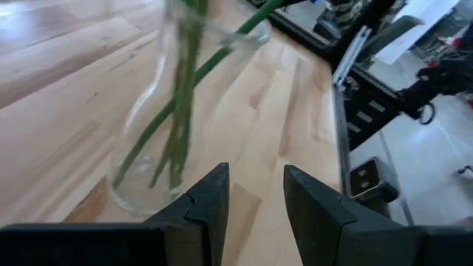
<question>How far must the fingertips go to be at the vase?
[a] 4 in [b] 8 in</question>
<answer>a</answer>
